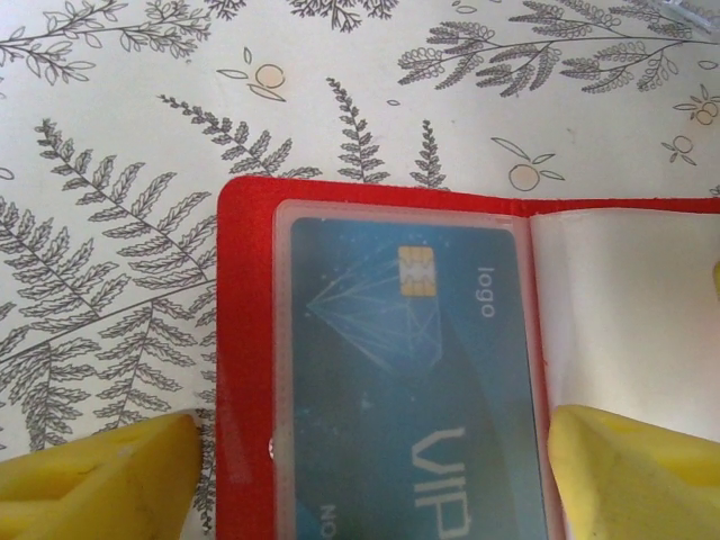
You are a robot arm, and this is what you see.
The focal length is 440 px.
Compute the depth of the blue credit card at (411, 371) in camera coordinates.
[A] 55 millimeters
[B] 90 millimeters

[B] 90 millimeters

Please determine how far apart the blue credit card at (411, 371) and pixel (235, 186) are.
[A] 27 millimeters
[B] 54 millimeters

[B] 54 millimeters

In this picture, how far from the camera is pixel (407, 520)?
[A] 175 millimeters
[B] 83 millimeters

[B] 83 millimeters

Need to know if pixel (430, 80) is further from the camera than pixel (468, 317).
[A] No
[B] Yes

[B] Yes

Tell me the distance from the camera to pixel (235, 186).
[A] 198 millimeters
[B] 136 millimeters
[C] 64 millimeters
[D] 93 millimeters

[D] 93 millimeters

Depth estimate for pixel (241, 475), please.
[A] 27 millimeters
[B] 46 millimeters
[C] 79 millimeters
[D] 134 millimeters

[C] 79 millimeters

Pixel (443, 347) — depth?
[A] 93 millimeters
[B] 48 millimeters

[A] 93 millimeters

